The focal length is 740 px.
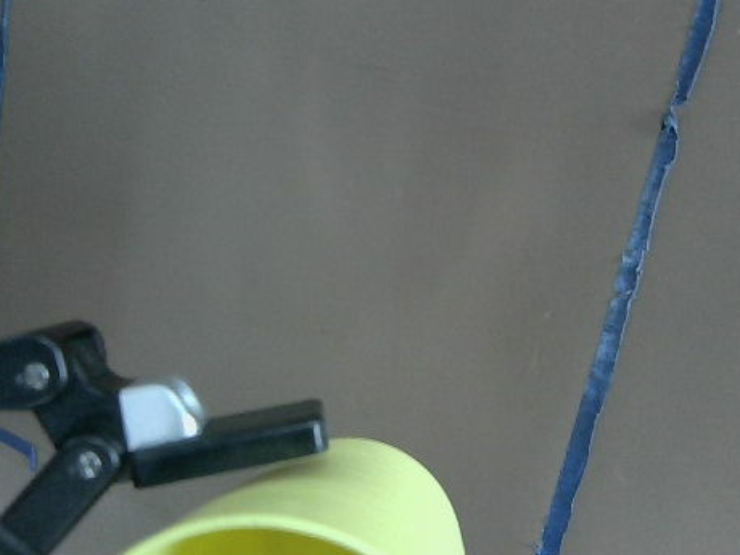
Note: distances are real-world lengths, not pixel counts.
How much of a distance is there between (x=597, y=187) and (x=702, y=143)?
0.147ft

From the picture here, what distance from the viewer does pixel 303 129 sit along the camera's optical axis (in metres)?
0.38

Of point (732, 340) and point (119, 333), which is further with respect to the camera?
point (119, 333)

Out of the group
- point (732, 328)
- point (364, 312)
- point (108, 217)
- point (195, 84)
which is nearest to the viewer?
point (732, 328)

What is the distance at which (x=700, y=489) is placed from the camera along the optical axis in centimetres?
31.1

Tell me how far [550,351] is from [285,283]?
0.14 meters

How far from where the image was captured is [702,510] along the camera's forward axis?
1.024 feet

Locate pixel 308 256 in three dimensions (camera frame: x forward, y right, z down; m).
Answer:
(0.385, -0.032, -0.011)

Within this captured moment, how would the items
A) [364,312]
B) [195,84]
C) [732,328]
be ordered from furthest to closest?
[195,84]
[364,312]
[732,328]

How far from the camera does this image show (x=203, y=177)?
0.41 meters

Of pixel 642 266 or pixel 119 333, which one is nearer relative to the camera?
pixel 642 266

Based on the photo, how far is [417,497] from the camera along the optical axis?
172 millimetres

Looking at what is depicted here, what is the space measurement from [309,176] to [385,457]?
221 millimetres

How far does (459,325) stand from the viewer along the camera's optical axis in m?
0.35

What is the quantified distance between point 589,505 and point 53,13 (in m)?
0.40

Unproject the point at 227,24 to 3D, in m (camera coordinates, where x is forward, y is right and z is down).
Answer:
(0.388, -0.075, -0.133)

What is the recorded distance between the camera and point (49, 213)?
466 mm

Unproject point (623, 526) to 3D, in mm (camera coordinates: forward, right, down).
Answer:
(329, 112, 110)

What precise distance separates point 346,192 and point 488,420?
13.0cm

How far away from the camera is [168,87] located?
411 millimetres

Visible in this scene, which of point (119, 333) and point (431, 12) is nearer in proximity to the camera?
point (431, 12)

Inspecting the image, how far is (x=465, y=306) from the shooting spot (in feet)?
1.14

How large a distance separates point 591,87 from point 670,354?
0.12 meters
